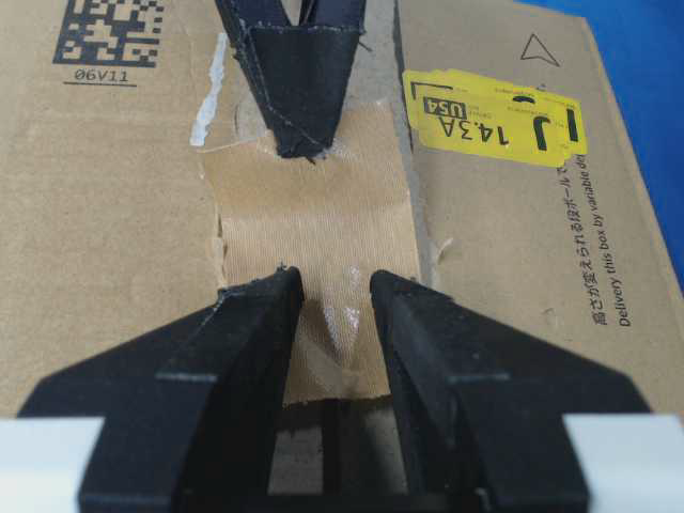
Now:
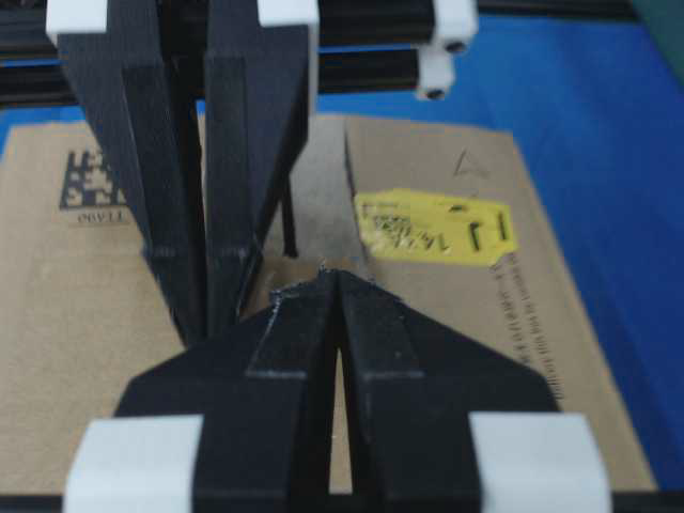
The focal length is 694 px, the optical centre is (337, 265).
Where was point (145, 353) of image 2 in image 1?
[147, 237]
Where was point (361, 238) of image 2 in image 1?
[408, 122]
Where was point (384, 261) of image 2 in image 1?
[433, 150]
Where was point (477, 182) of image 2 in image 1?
[545, 70]
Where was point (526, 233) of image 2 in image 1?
[599, 134]
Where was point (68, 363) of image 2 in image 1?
[55, 242]
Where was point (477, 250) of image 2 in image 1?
[541, 148]
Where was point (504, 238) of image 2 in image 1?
[574, 138]
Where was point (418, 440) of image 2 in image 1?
on the gripper
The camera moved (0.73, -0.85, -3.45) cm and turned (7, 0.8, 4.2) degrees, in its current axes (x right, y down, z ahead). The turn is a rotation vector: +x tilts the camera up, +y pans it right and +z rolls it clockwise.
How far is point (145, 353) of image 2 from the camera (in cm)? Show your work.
Match in image 1: (147, 237)
Lens distortion: small
Without the rotation = (147, 237) rotated by (-7, -0.8, -4.2) degrees = (137, 336)
Disparity in y = 336 - 353 = -17 px
Pixels from centre = 336 - 265 = 71 px
Depth = (focal length · move down - pixels from centre · move ahead) / disparity = (694 · (-0.85) - 71 · (-3.45)) / (-17) = (-589.9 - (-244.95)) / (-17) = -344.95 / (-17) = 20.3 cm
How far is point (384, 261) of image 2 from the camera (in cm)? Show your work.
Match in image 1: (433, 150)
Lens distortion: small
Without the rotation = (433, 150) rotated by (-7, -0.8, -4.2) degrees = (416, 230)
Disparity in x = 416 - 384 = 32 px
Pixels from centre = 416 - 337 = 79 px
Depth = (focal length · move right - pixels from centre · move ahead) / disparity = (694 · 0.73 - 79 · (-3.45)) / 32 = (506.62 - (-272.55)) / 32 = 779.17 / 32 = 24.3 cm
